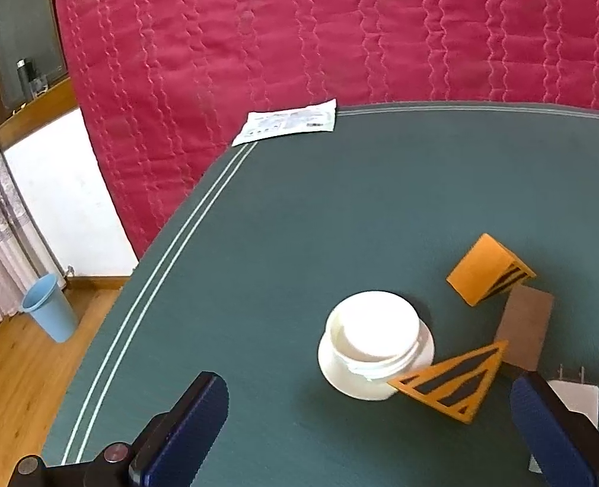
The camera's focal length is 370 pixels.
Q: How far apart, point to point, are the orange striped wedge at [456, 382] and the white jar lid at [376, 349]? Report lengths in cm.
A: About 4.7 centimetres.
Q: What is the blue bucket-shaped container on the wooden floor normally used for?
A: It is normally used for holding rubbish.
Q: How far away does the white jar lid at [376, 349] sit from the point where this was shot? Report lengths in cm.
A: About 17.6 centimetres.
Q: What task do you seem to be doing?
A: You seem to be reaching with your open gripper towards the small objects on the green surface, perhaps to pick one up.
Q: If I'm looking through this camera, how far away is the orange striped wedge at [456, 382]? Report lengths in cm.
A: About 13.9 centimetres.
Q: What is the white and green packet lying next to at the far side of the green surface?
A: It is lying next to the red quilted fabric.
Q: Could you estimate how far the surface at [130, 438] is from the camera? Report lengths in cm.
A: About 18.6 centimetres.
